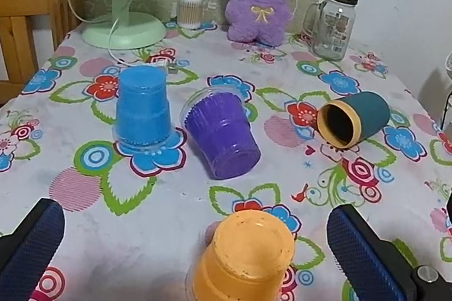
Q: Would the orange cup @ column 237, row 275 need a longer hook than the purple cup @ column 214, row 119 to pull it in to the camera?
A: no
Q: Sliding the blue cup @ column 143, row 107 away from the orange cup @ column 237, row 275? Push it right or left, as the camera sees it?
A: left
Q: Making a collage where they overlap and the real depth order is kept, which of the orange cup @ column 237, row 275 or the purple cup @ column 214, row 119 goes in front?
A: the orange cup
Q: Is less or more of the blue cup @ column 143, row 107 found on the photo's left half than on its right half?
A: more
